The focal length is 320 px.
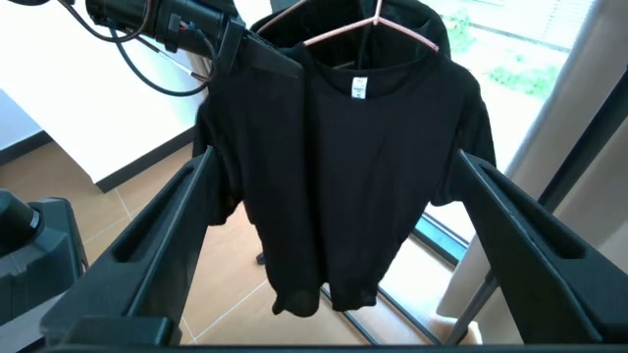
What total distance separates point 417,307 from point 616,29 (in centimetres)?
108.3

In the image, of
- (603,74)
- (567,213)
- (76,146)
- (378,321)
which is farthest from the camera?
(76,146)

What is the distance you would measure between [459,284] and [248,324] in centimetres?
78.3

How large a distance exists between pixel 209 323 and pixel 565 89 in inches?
51.43

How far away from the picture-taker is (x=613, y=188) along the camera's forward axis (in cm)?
47.1

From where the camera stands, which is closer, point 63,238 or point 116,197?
point 63,238

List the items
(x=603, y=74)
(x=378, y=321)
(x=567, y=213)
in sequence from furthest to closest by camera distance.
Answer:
(x=378, y=321) → (x=567, y=213) → (x=603, y=74)

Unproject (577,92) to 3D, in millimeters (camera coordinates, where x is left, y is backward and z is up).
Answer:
(-381, -448, 124)

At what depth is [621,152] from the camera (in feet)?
1.43

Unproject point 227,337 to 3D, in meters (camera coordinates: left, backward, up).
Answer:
(0.322, -1.202, -0.605)

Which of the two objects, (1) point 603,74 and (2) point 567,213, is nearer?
(1) point 603,74

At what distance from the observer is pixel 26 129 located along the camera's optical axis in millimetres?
2010

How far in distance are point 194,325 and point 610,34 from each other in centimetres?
141.1

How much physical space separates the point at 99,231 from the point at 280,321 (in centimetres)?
106.9

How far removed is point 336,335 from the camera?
118.0cm

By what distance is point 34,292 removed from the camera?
43.7 centimetres

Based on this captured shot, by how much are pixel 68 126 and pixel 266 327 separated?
1.38 metres

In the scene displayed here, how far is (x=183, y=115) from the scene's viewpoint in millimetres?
1925

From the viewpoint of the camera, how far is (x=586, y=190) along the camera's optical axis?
1.665ft

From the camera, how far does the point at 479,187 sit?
12.7 centimetres

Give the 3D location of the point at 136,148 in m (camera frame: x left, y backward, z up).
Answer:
(1.017, -1.834, 0.178)

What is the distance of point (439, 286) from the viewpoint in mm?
1260

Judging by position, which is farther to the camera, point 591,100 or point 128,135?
point 128,135
